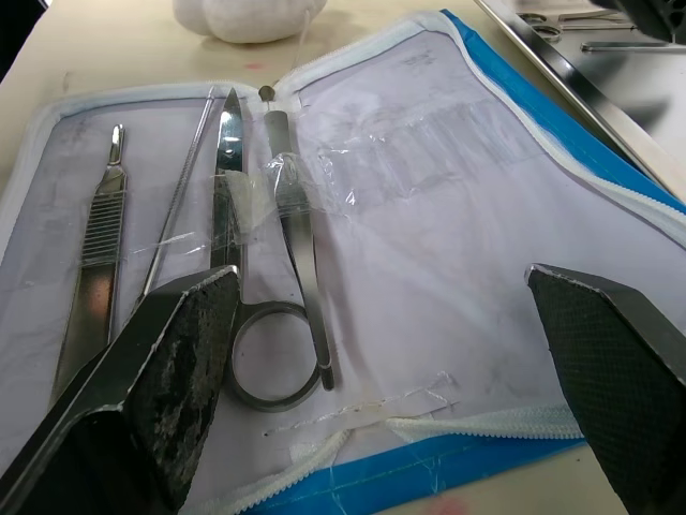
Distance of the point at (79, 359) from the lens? That's 90 mm.
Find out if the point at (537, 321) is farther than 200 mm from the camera no
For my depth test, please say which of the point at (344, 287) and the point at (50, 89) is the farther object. The point at (50, 89), by depth.
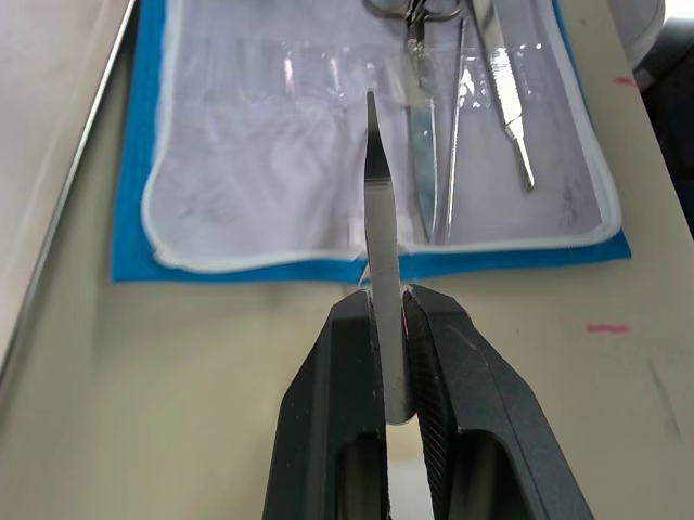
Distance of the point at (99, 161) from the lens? That's 163 mm.
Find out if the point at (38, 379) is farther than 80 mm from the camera yes
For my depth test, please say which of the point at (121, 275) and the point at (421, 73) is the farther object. The point at (421, 73), by depth.
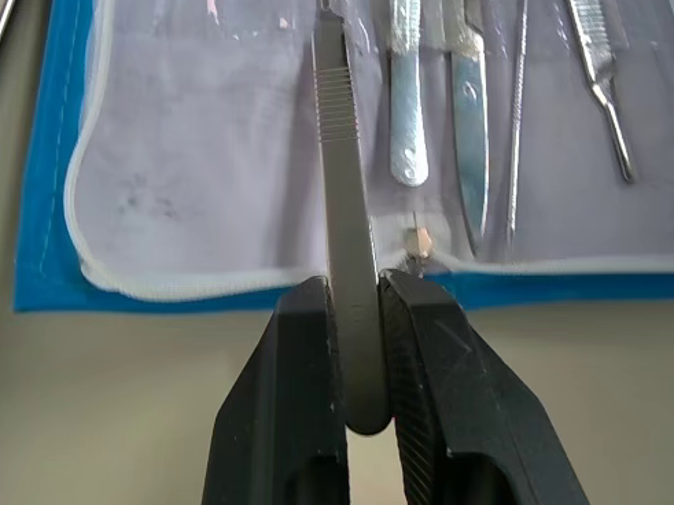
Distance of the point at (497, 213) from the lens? That's 142 mm.
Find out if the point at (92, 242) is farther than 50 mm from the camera yes
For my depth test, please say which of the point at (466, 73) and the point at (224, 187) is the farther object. The point at (466, 73), by depth.
